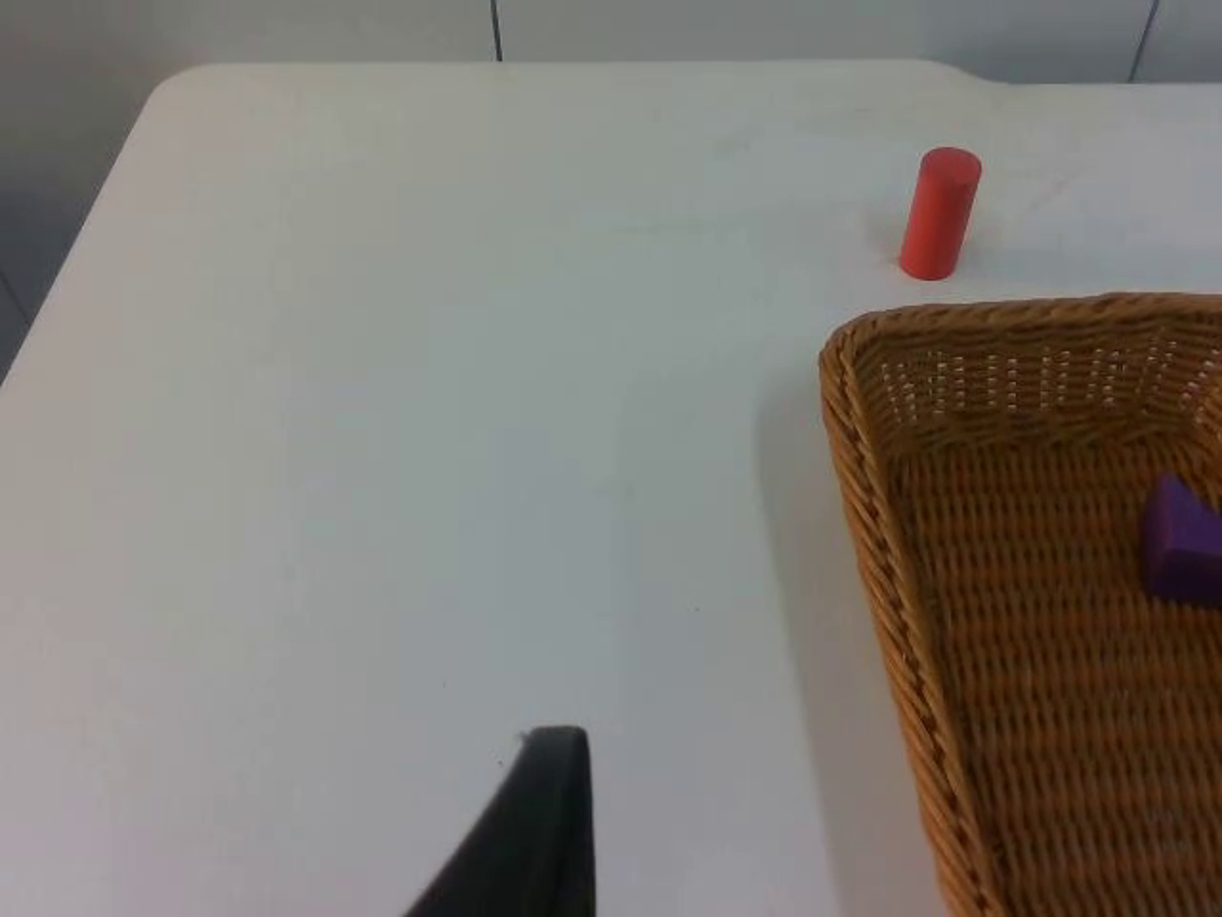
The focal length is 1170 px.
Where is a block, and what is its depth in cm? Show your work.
Location: (1184, 541)
Edge pixels: (1180, 480), (1180, 602)
Apparent span = 602 - 480 = 122 px
Actual span ≈ 4.8 cm
Distance = focal length × actual span / apparent span = 1170 × 4.8 / 122 = 46.0 cm
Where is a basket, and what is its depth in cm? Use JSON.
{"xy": [898, 554], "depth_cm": 41.8}
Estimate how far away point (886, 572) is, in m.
0.417
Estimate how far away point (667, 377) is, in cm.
56.6
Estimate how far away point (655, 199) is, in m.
0.665
